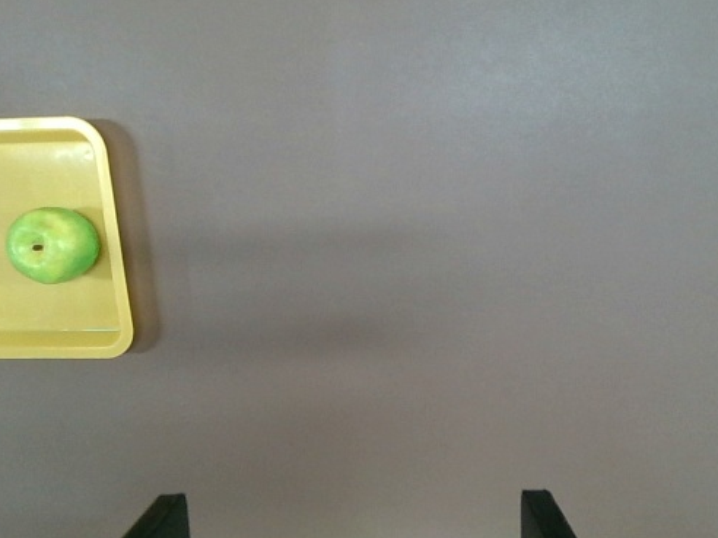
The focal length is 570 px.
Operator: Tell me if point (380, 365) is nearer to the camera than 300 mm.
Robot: no
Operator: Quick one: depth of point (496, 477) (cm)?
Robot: Around 65.1 cm.
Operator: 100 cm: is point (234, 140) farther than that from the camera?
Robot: no
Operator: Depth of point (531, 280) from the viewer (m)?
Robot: Approximately 0.596 m.
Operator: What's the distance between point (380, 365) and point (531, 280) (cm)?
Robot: 19.3 cm or so.
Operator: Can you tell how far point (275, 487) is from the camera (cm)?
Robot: 69.5 cm.
